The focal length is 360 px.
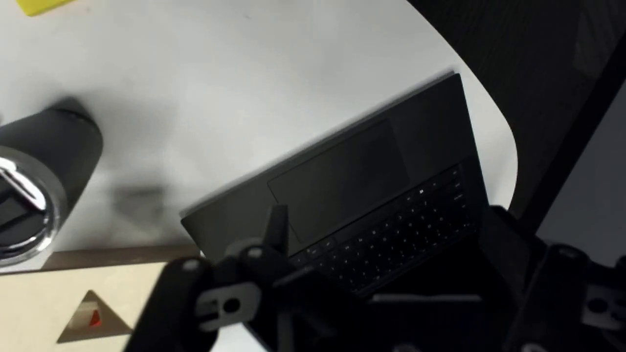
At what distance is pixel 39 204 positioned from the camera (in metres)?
0.212

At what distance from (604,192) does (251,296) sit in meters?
1.886

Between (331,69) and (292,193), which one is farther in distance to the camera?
(292,193)

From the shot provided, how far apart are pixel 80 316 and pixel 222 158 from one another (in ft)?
0.756

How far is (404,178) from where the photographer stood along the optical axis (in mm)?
438

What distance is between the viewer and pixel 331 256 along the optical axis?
1.462 feet

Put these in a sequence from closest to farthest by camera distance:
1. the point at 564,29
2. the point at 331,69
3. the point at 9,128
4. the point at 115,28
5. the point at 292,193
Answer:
the point at 9,128, the point at 115,28, the point at 331,69, the point at 292,193, the point at 564,29

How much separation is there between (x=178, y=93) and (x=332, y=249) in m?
0.248

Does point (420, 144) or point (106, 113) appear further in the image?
point (420, 144)

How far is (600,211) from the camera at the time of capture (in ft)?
5.008

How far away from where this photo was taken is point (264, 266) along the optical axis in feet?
0.357

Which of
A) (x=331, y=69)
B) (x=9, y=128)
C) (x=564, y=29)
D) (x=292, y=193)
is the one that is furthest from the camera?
(x=564, y=29)

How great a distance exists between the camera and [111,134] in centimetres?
32.9

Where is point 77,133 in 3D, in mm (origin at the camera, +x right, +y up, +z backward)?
(-182, 33, -275)

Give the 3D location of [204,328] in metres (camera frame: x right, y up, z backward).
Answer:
(-0.034, -0.046, -0.109)

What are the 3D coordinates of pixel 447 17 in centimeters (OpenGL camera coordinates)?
(45.8, 55.4, -124.6)

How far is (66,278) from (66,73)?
20.5 cm

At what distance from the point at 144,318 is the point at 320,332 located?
0.043m

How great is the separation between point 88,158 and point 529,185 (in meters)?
1.835

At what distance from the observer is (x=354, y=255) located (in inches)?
17.95

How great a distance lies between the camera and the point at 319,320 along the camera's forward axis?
0.267 ft

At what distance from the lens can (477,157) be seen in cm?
46.1

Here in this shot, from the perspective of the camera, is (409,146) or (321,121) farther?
(409,146)
